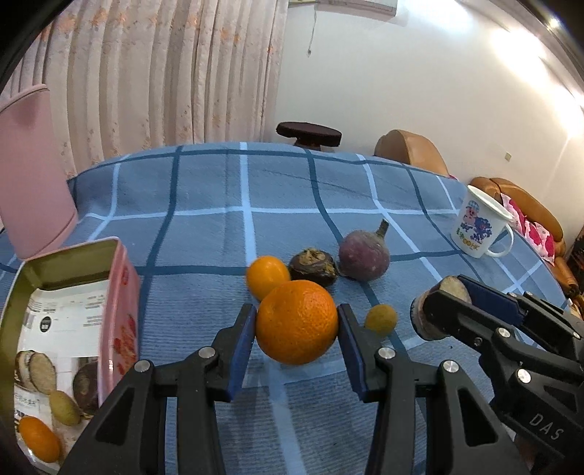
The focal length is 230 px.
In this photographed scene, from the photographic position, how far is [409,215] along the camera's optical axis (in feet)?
1.131

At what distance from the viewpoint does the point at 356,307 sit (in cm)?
19.2

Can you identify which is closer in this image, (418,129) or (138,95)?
(138,95)

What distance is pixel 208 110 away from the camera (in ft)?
3.950

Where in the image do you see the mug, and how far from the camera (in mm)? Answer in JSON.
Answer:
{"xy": [477, 228], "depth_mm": 264}

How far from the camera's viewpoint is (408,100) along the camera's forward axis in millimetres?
1769

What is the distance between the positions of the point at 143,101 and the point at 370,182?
1116 millimetres

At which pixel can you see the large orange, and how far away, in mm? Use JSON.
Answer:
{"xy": [296, 321], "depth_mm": 102}

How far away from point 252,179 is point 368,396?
0.301 meters

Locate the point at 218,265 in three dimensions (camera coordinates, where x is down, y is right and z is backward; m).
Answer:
(0.013, -0.071, -0.205)

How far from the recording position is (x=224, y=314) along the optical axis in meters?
0.166

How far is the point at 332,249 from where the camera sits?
24.9 centimetres

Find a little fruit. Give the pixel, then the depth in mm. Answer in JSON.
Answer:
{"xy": [380, 319], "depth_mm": 160}

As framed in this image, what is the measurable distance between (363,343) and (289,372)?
0.077 m

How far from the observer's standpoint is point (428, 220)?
0.348 m

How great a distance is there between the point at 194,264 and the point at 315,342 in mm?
147

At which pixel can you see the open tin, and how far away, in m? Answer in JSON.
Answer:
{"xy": [110, 278], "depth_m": 0.115}

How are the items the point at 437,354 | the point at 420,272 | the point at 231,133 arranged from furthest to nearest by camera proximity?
the point at 231,133
the point at 420,272
the point at 437,354

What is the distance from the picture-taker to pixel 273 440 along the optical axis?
99 mm

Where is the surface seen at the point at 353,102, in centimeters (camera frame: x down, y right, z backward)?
(-159.2, 63.7, -195.4)

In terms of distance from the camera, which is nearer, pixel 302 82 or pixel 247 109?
pixel 247 109
